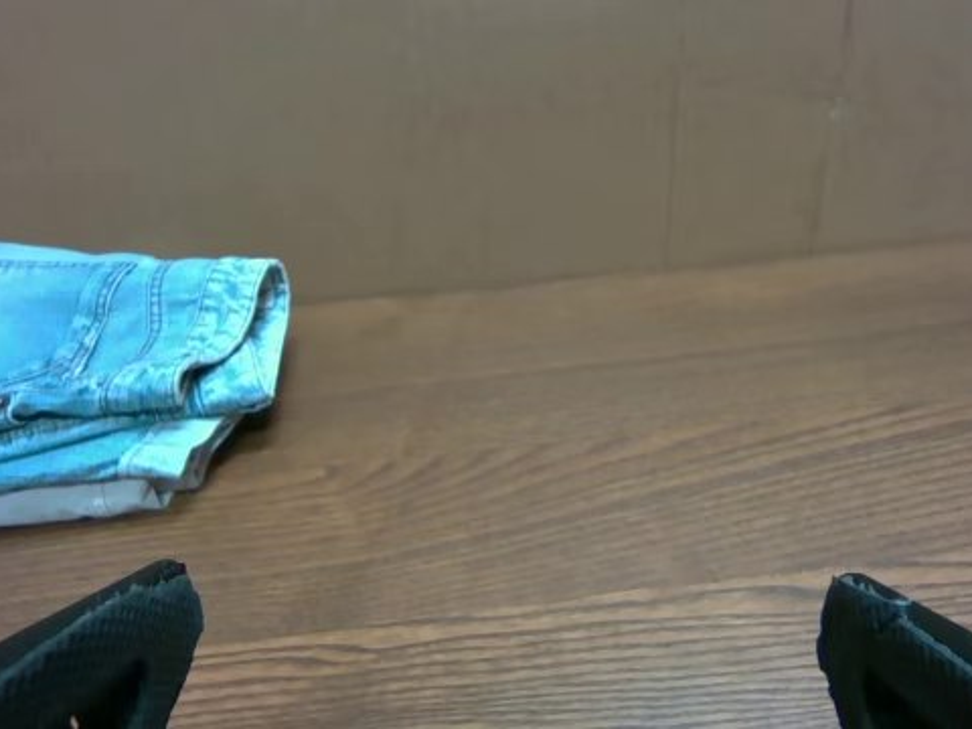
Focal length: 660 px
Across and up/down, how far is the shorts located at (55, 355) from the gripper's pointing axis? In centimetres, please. left by 28.9, down by 10.3
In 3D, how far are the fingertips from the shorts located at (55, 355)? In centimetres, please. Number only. 43.0
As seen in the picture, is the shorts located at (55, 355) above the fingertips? yes
